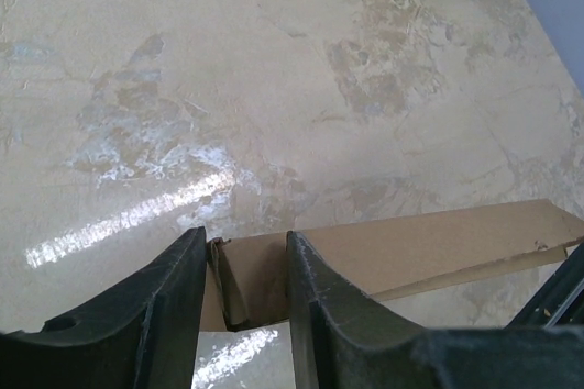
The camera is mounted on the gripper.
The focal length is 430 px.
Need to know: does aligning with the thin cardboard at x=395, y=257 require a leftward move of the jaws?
No
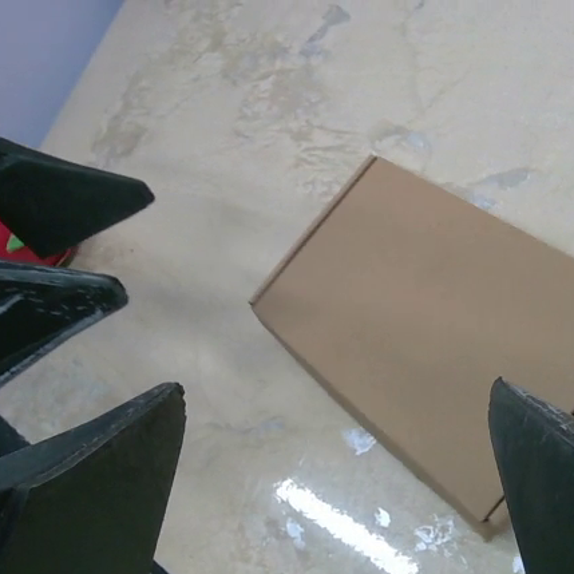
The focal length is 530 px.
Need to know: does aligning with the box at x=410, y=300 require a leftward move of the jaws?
No
